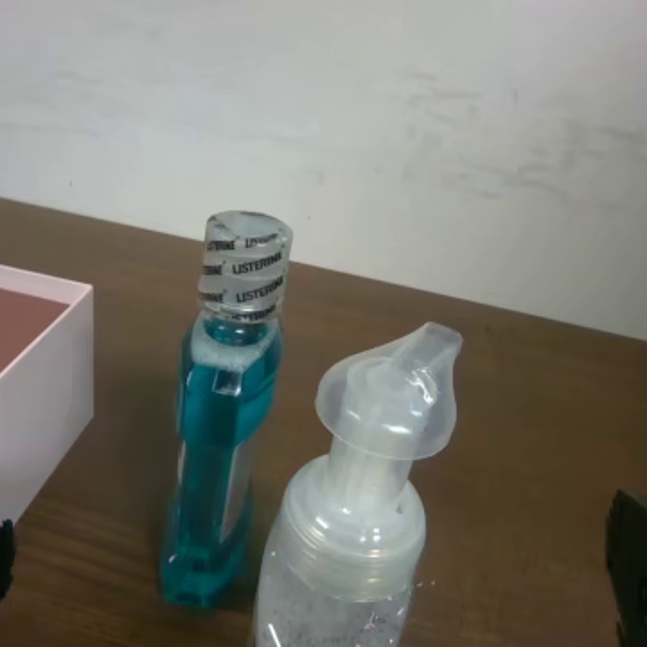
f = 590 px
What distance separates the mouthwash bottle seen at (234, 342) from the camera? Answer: approx. 8.4 inches
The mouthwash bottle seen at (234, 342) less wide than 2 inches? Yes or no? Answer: yes
